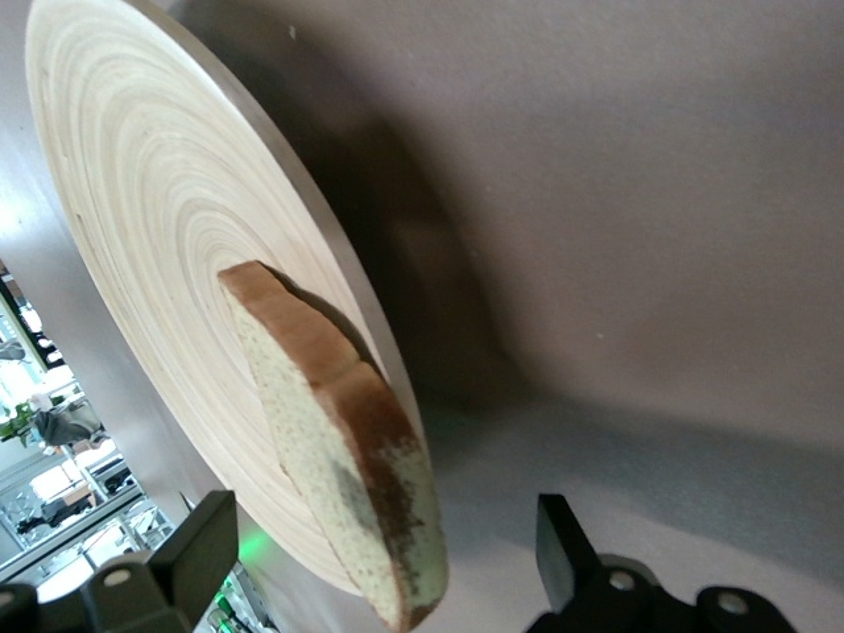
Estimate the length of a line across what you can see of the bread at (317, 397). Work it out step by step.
Actual size ≈ 14.0 cm
Opposite edges: (237, 265), (439, 598)
Apparent size = sqrt((439 - 237)^2 + (598 - 265)^2) = 389 px
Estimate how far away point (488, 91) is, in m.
0.14
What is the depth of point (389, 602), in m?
0.17
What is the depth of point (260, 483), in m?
0.32
